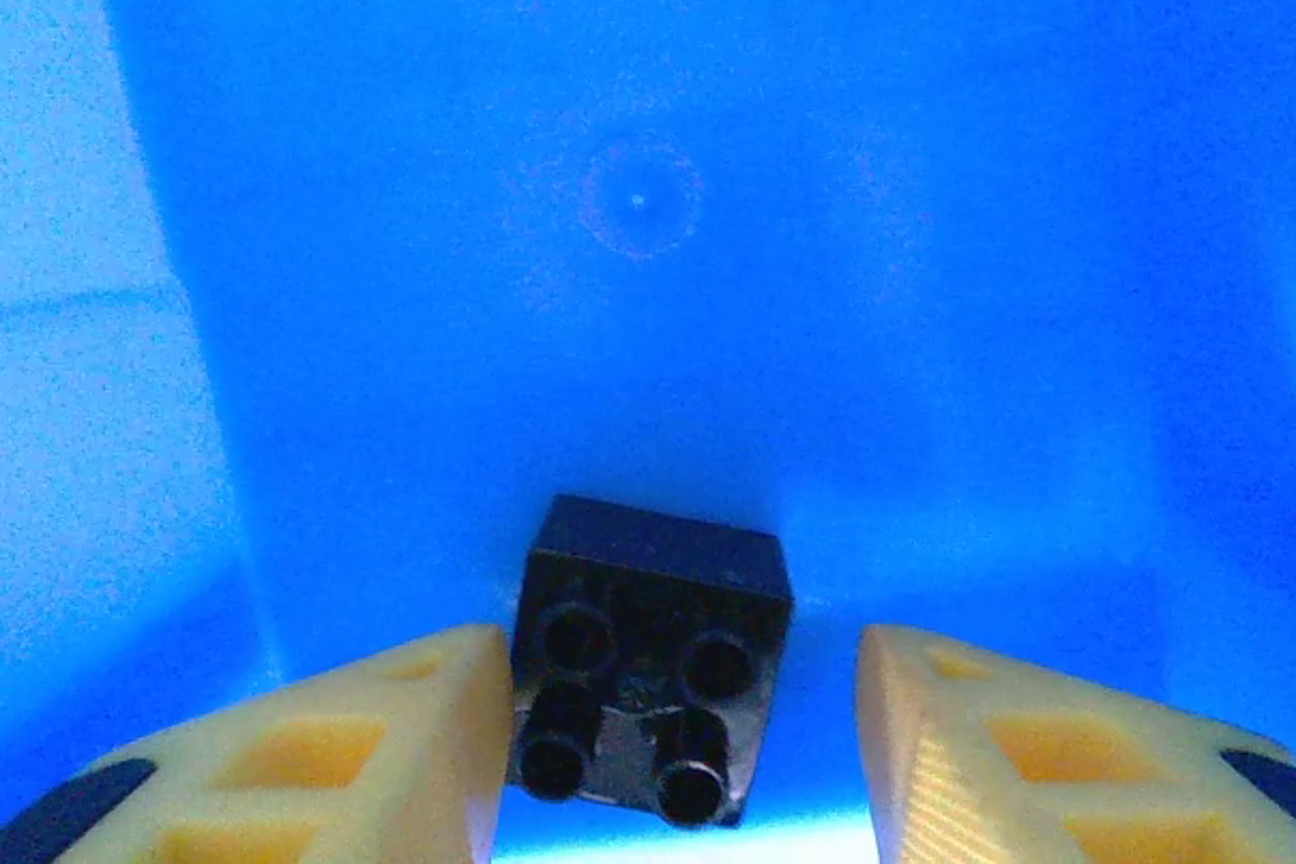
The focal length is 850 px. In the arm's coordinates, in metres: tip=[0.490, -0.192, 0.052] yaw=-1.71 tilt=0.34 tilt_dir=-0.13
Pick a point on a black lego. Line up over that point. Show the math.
Black lego: pixel (644, 661)
Spot straight below the gripper: (681, 660)
Gap right in the image ~ -0.004 m
Gap up in the image ~ -0.001 m
Image right, in the arm's axes = (cos(yaw), sin(yaw)) = (cos(-1.71), sin(-1.71)) = (-0.139, -0.990)
Image up, in the arm's axes = (-sin(yaw), cos(yaw)) = (0.990, -0.139)
Move = gap right * image right + gap up * image up = -0.004 * (-0.139, -0.990) + (-0.001) * (0.990, -0.139) = (0.000, 0.004) m
Goal = tip + move = (0.490, -0.192) + (0.000, 0.004) = (0.490, -0.188) m
Distance to move = sqrt(0.000**2 + 0.004**2) = 0.004 m
Lined up already (within 0.02 m)? 0.004 < 0.02, so yes
